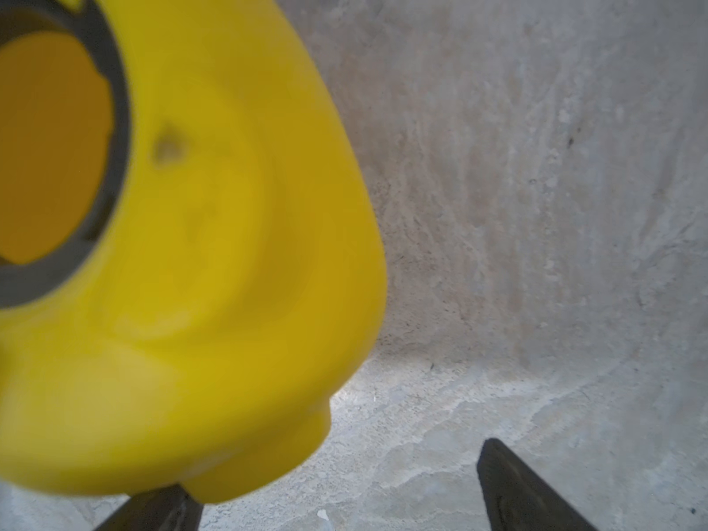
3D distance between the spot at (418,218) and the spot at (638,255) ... 0.104 meters
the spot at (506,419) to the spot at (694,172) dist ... 0.134 meters
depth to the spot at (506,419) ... 0.150 meters
